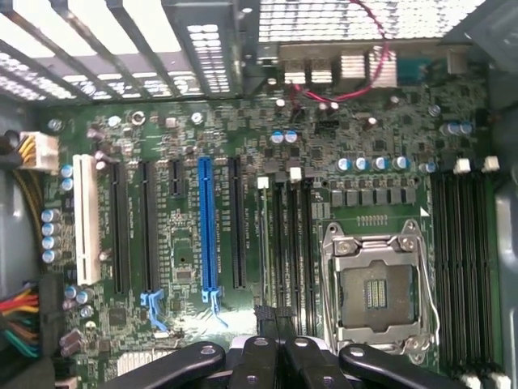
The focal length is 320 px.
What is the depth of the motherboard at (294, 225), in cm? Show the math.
Physical span ≈ 31.2 cm
Endpoints: (50, 237), (490, 216)
Span in the image = √((490 - 50)² + (237 - 216)²) = 441 px
Depth = focal length × physical span / span in the image = 320 × 31.2 / 441 = 22.6 cm
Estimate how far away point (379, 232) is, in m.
0.228
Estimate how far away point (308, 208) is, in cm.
22.3
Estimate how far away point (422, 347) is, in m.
0.223
